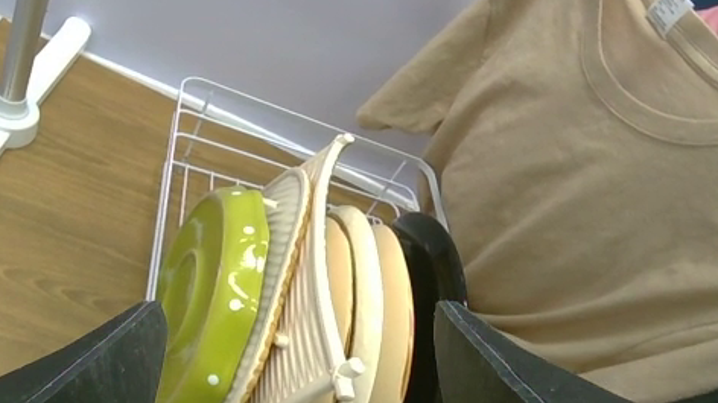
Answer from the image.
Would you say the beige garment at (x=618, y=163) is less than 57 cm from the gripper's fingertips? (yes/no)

Yes

